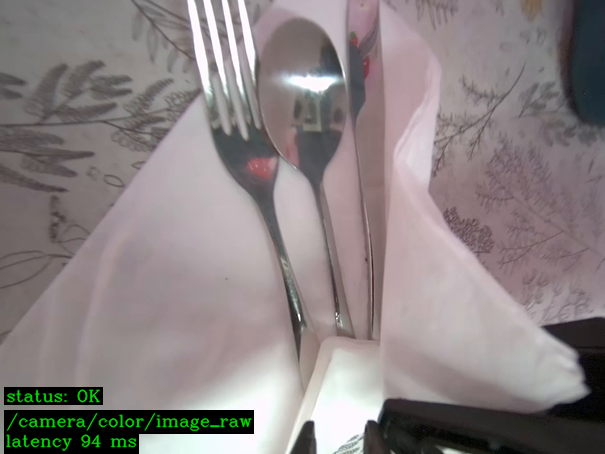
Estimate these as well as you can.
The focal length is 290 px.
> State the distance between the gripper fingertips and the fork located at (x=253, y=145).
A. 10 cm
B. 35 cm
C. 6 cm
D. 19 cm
A
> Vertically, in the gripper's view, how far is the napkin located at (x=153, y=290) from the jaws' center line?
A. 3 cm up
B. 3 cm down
A
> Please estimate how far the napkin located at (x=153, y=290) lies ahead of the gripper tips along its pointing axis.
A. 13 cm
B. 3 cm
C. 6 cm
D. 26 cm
B
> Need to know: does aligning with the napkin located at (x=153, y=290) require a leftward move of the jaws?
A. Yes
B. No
A
